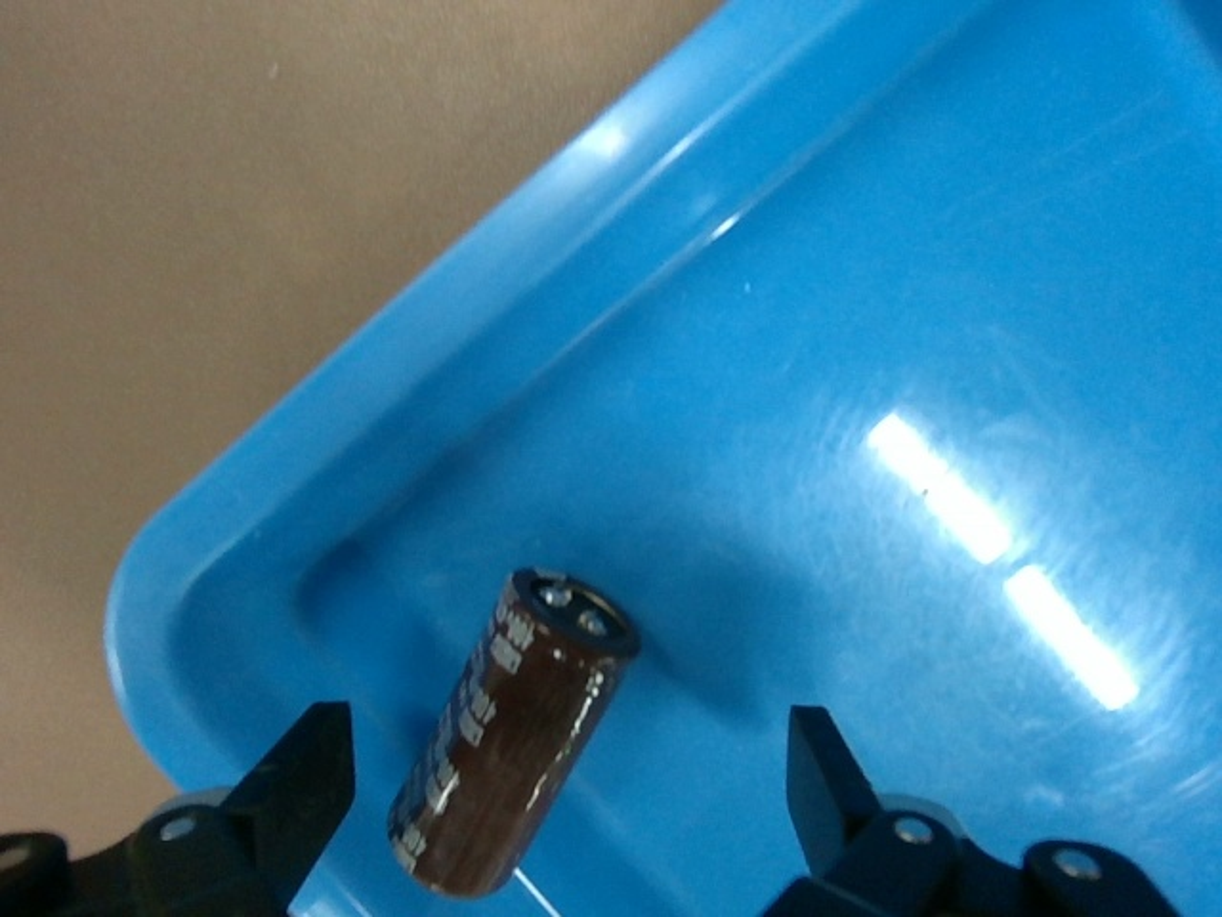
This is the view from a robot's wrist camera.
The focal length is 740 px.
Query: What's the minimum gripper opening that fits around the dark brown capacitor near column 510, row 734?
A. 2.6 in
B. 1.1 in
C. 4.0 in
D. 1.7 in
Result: B.
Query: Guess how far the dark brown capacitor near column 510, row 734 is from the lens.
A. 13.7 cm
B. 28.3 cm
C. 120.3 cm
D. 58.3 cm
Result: A.
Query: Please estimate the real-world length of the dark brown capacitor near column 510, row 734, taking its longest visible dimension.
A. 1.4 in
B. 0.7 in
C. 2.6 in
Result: C.
